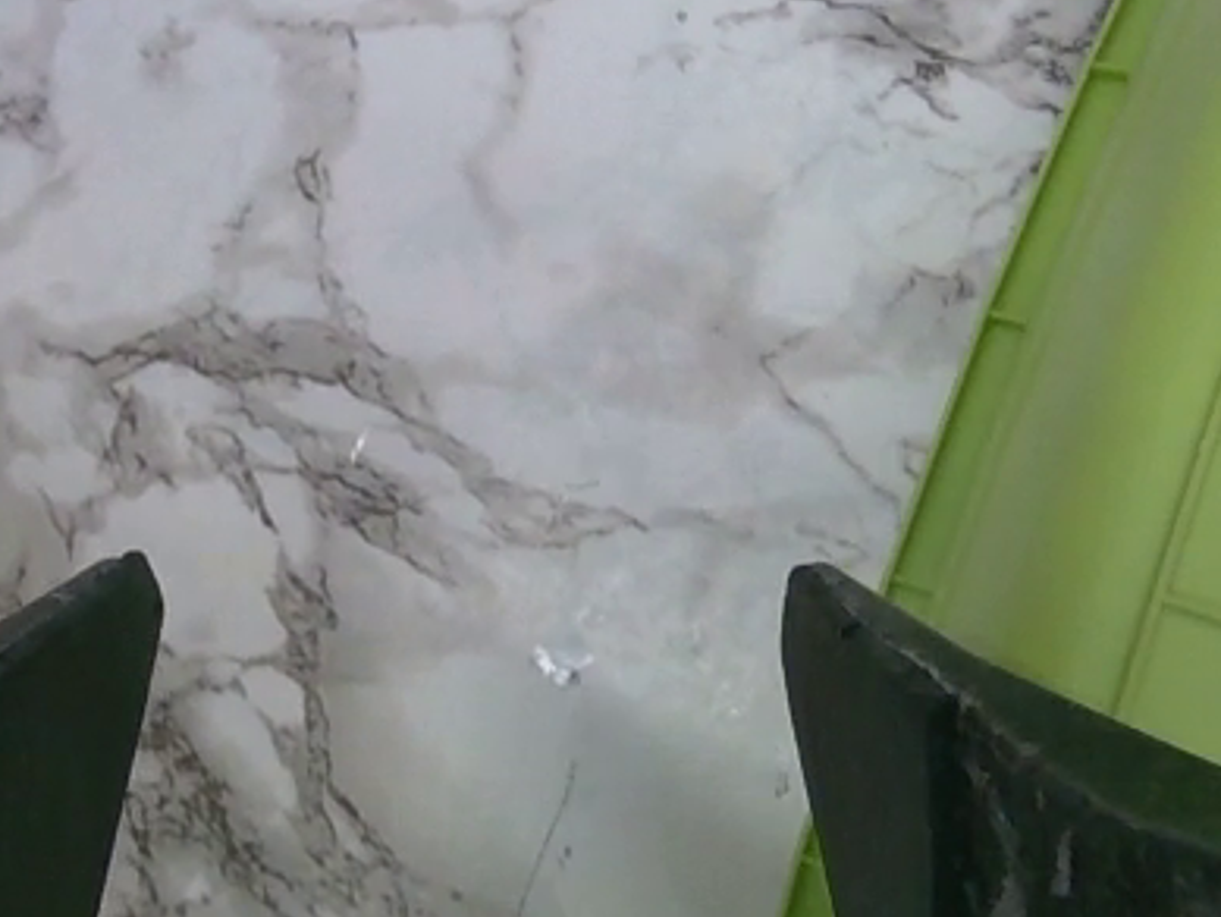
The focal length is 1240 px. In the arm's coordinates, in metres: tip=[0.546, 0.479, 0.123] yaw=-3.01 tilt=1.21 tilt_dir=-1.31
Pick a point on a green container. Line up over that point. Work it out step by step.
Green container: at (1206, 507)
Where the gripper would land: (648, 683)
Offset right in the picture ≈ 0.086 m
Offset up in the picture ≈ 0.007 m
Picture right, in the arm's axes = (cos(yaw), sin(yaw)) = (cos(-3.01), sin(-3.01)) = (-0.991, -0.131)
Picture up, in the arm's axes = (-sin(yaw), cos(yaw)) = (0.131, -0.991)
Move = offset right × picture right + offset up × picture up = 0.086 × (-0.991, -0.131) + 0.007 × (0.131, -0.991) = (-0.084, -0.018) m
Goal = tip + move = (0.546, 0.479) + (-0.084, -0.018) = (0.462, 0.461) m
Distance to move = √((-0.084)² + (-0.018)²) = 0.086 m
Lined up before moving (within 0.02 m)? 0.086 ≥ 0.02, so no
